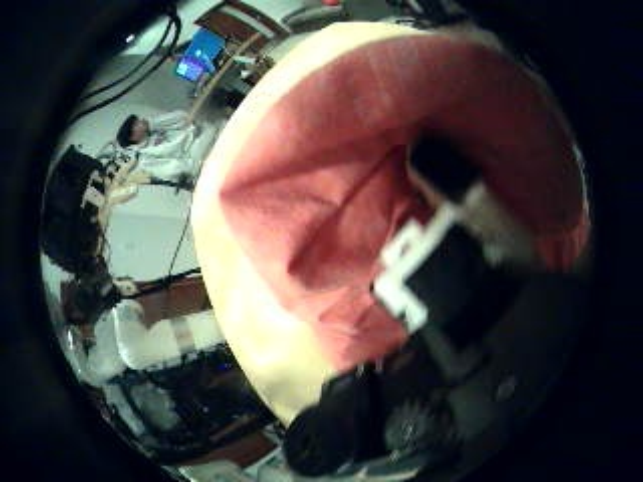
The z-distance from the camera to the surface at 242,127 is 27 centimeters.
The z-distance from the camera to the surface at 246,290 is 23 centimeters.
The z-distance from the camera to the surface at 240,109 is 29 centimeters.
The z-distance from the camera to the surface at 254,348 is 22 centimeters.
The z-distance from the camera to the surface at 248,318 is 23 centimeters.
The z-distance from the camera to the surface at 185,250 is 138 centimeters.
